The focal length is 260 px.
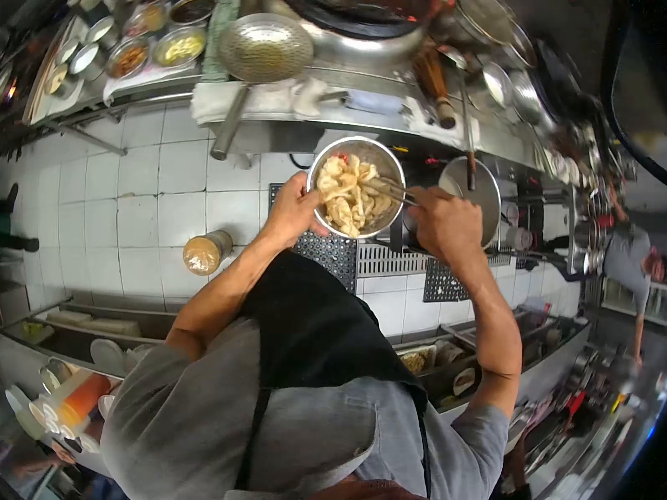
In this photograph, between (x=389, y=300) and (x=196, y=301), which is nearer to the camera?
(x=196, y=301)

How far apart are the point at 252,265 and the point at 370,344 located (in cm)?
19.9

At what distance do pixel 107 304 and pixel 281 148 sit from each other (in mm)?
1306

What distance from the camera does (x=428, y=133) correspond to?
589 mm

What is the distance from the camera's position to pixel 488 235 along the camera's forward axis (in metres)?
1.125

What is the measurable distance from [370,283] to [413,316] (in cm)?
36.1

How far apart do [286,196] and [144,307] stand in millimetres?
1210

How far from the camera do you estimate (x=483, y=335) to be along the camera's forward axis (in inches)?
12.63

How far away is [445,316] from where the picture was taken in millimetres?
1525

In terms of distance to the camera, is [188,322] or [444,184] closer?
[188,322]

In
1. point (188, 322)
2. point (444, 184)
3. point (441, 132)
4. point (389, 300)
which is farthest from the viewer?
point (389, 300)

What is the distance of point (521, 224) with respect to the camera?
5.239ft

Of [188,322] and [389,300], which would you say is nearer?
[188,322]

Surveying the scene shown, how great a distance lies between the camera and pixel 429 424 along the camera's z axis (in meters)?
0.238

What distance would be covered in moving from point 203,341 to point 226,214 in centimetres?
100.8

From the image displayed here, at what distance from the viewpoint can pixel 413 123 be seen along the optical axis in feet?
1.874

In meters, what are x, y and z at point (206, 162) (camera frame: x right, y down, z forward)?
(-0.636, -0.442, 1.133)

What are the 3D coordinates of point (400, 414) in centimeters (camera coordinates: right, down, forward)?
(7.5, 17.3, 22.5)

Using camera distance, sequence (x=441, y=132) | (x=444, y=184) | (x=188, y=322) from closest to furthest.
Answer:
(x=188, y=322) → (x=441, y=132) → (x=444, y=184)

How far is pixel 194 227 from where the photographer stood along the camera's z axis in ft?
3.813

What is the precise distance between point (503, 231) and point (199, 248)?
5.619 feet

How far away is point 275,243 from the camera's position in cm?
36.2

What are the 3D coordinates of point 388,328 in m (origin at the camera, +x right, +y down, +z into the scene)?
(0.342, 0.475, 1.491)
